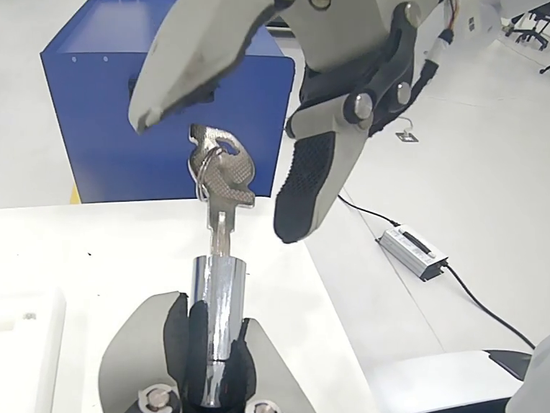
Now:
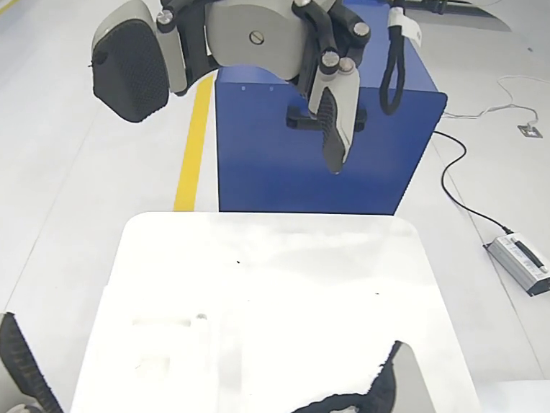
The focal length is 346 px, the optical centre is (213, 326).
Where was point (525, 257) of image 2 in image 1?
[413, 246]
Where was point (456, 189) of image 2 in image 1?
[346, 192]
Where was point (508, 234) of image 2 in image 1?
[396, 226]
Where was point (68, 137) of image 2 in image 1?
out of view
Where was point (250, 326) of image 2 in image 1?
[99, 324]
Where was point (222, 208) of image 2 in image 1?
[84, 204]
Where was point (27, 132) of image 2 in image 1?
out of view
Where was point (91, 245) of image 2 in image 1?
out of view
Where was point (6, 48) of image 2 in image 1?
out of view
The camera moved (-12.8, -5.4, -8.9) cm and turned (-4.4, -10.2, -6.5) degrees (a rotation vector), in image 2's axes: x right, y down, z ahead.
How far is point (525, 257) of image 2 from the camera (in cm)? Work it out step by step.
Match in image 1: (413, 246)
Lens distortion: too large to triangulate
Depth: about 133.8 cm
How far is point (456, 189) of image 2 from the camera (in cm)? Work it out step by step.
Match in image 1: (346, 192)
Lens distortion: too large to triangulate
Depth: about 168.0 cm
